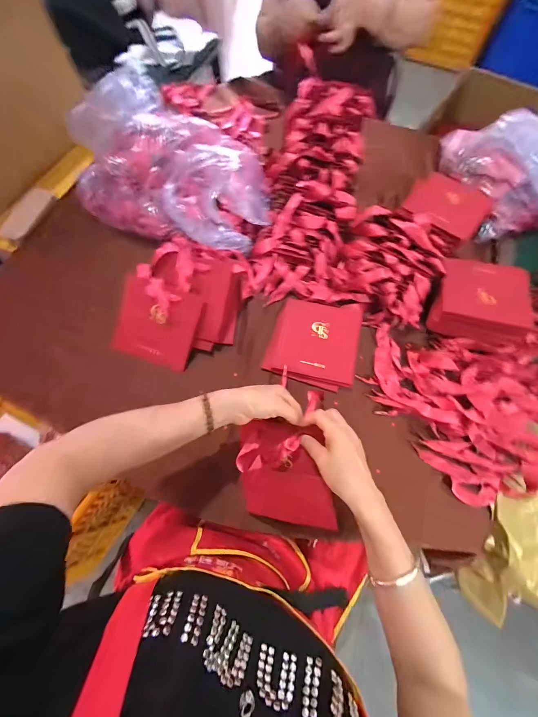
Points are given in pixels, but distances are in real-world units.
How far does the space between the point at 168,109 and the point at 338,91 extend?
17.78 inches

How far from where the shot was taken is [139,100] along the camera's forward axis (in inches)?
27.34

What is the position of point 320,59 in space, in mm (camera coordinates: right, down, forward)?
(169, -980, 913)

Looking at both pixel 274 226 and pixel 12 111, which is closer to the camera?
pixel 274 226

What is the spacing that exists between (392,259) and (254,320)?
0.265 meters

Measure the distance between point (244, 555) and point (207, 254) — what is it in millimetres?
500

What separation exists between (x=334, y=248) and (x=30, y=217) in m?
0.774

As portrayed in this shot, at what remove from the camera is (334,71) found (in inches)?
37.17

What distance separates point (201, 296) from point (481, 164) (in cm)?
67.6

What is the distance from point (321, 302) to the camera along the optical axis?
536 millimetres

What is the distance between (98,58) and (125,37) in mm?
179

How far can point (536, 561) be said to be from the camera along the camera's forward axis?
0.399 meters

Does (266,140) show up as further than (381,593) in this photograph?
Yes

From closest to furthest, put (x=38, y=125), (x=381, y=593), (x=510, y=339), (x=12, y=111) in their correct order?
(x=381, y=593) → (x=510, y=339) → (x=12, y=111) → (x=38, y=125)

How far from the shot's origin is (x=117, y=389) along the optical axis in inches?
20.32

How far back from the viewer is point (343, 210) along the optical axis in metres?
0.506

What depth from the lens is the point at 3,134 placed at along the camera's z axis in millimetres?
1023

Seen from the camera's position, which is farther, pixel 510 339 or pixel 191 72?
pixel 191 72

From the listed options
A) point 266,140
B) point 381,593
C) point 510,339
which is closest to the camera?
point 381,593

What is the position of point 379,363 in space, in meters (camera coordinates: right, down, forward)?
(0.202, 0.009, 0.510)

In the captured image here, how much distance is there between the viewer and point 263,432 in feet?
1.341

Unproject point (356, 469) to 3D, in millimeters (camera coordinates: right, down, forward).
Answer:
(101, 128, 323)

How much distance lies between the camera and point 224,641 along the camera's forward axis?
0.673 feet
